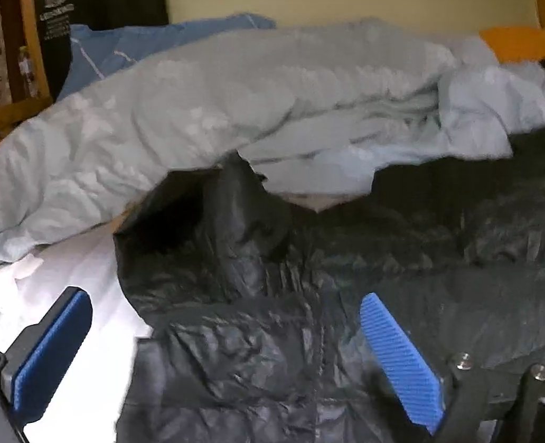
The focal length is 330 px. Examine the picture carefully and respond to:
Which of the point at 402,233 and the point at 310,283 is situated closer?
the point at 310,283

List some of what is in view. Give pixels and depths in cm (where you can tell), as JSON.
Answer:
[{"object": "pale blue duvet", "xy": [199, 119], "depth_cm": 53.2}, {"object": "black quilted puffer jacket", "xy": [357, 293]}]

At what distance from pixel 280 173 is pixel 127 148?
26.7 cm

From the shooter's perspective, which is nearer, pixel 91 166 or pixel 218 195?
pixel 218 195

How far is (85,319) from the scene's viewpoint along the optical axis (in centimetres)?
9.6

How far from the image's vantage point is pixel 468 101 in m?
0.534

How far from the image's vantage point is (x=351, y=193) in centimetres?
47.7

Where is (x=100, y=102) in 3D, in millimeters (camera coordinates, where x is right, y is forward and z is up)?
(-338, 550, 236)

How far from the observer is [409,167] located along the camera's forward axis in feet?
1.359

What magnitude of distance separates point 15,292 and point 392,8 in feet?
3.790

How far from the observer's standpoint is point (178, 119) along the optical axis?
53.4 centimetres

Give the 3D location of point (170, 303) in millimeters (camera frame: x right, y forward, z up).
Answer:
(-88, 274, -75)

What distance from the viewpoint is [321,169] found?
516mm

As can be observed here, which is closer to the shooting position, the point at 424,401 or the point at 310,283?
the point at 424,401

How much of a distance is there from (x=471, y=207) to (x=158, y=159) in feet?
1.547

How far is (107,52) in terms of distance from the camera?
2.550ft

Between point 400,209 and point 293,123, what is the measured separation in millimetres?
281

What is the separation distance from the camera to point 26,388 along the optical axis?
0.056 meters
